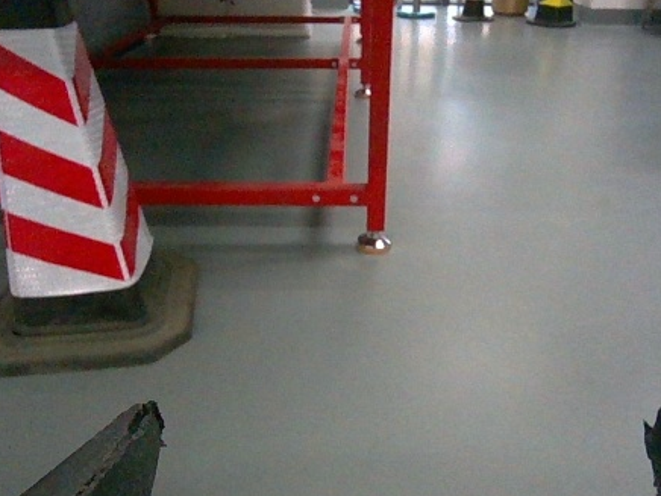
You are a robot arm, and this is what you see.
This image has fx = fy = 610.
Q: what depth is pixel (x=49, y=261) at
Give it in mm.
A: 997 millimeters
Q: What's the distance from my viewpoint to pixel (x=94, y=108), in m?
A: 0.993 meters
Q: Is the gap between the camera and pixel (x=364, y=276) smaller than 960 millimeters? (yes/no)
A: no
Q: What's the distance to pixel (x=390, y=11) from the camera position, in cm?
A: 112.3 centimeters
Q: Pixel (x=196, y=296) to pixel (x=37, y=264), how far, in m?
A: 0.299 meters
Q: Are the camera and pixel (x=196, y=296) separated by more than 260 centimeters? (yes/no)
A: no
